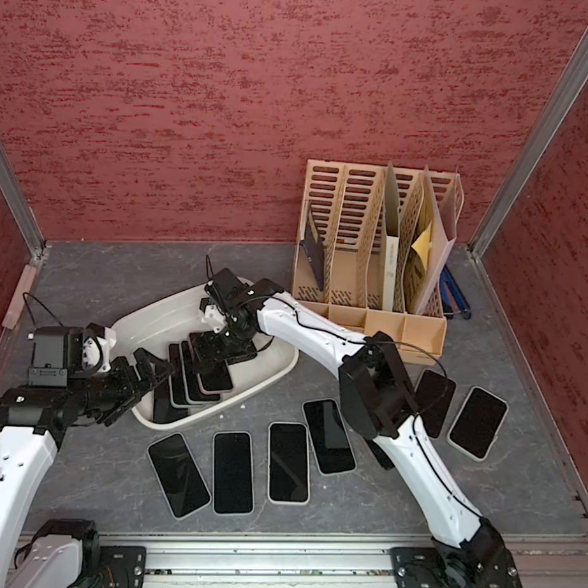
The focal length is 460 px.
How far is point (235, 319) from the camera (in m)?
0.768
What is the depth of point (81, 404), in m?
0.632
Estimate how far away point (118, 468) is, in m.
0.865
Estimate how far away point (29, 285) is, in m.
1.127
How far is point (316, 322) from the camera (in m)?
0.692
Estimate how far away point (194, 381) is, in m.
0.947
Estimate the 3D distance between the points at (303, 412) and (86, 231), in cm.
74.9
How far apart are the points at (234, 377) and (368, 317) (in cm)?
31.0
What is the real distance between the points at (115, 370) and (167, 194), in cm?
58.2
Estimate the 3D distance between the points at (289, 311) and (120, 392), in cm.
28.2
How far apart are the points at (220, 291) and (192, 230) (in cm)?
45.9
